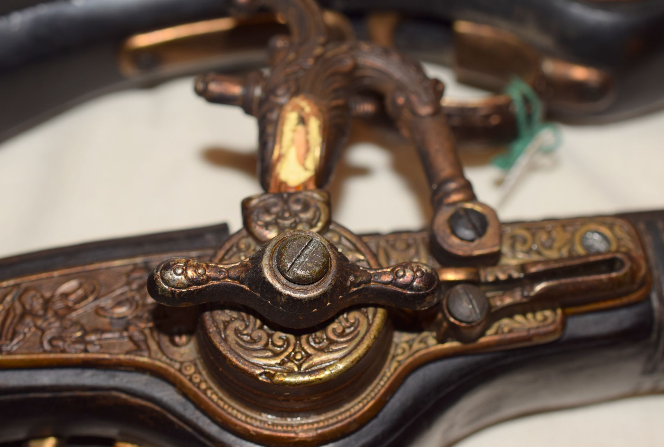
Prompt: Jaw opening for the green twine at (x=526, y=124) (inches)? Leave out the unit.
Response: 0.4

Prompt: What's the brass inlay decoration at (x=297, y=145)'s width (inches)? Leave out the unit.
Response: 0.3

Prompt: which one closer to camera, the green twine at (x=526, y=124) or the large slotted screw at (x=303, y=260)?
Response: large slotted screw

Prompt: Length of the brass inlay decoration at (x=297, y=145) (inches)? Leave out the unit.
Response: 0.7

